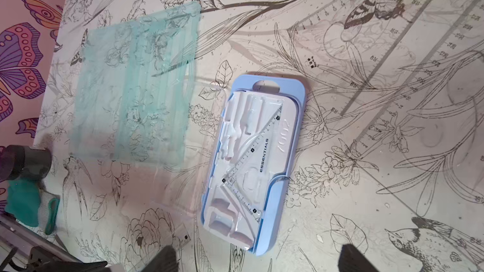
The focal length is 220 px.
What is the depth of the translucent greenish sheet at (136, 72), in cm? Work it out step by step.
True size ≈ 26.3 cm
Endpoints: (124, 161), (144, 16)
Size in pixels = √((144 - 124)² + (161 - 16)²) = 146 px
Depth = focal length · true size / size in pixels = 220 · 26.3 / 146 = 39.6 cm
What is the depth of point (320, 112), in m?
0.256
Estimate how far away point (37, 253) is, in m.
0.445
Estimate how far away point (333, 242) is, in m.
0.231
